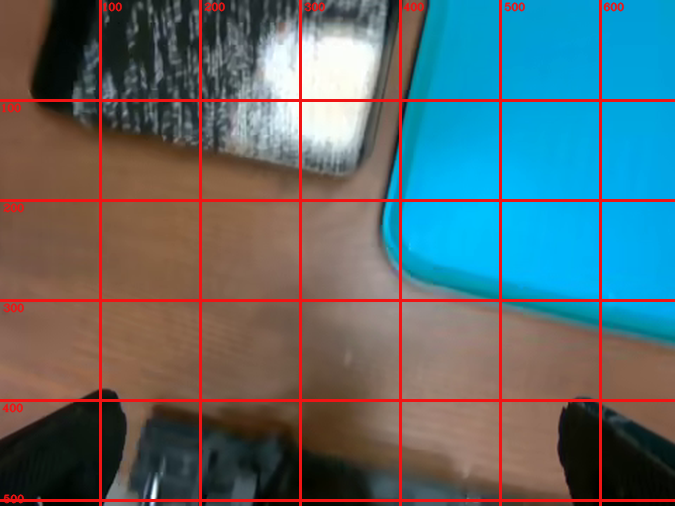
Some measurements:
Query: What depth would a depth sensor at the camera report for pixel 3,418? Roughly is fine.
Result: Roughly 37 cm from the viewpoint.
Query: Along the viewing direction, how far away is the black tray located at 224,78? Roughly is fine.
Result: Close to 39 cm.
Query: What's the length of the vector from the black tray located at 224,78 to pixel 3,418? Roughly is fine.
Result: About 33 cm, straight-line.
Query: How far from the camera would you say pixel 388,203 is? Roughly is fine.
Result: The camera is 37 cm from pixel 388,203.
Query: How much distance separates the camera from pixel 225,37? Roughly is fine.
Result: Approximately 39 cm.
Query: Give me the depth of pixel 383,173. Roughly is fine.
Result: Roughly 38 cm from the viewpoint.
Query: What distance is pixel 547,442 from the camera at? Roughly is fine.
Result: It's 36 cm away.
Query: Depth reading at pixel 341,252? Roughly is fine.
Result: It's 38 cm away.
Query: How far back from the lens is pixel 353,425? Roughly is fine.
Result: I'd say 37 cm.
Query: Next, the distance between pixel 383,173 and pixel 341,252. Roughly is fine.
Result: Straight line: 7 cm.
